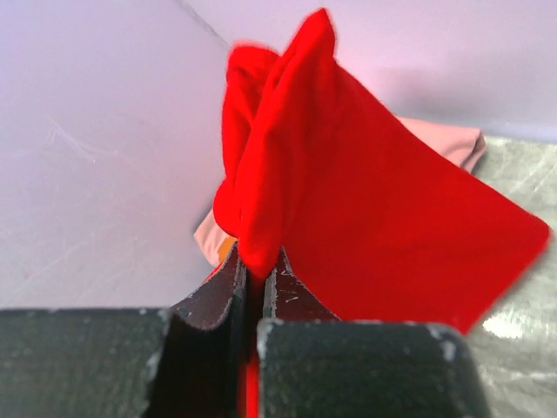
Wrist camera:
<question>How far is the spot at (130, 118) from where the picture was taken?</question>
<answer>Around 31.9 cm</answer>
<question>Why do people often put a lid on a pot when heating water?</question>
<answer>A lid keeps the heat in, so the water boils sooner.</answer>
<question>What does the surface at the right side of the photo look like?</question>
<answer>Mottled grey and slightly shiny.</answer>
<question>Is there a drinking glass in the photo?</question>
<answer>No, there isn't.</answer>
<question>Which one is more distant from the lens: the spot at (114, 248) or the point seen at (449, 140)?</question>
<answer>The spot at (114, 248)</answer>
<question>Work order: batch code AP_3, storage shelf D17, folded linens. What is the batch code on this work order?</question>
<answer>The batch code is AP_3.</answer>
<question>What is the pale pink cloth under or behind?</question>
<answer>The bright red cloth.</answer>
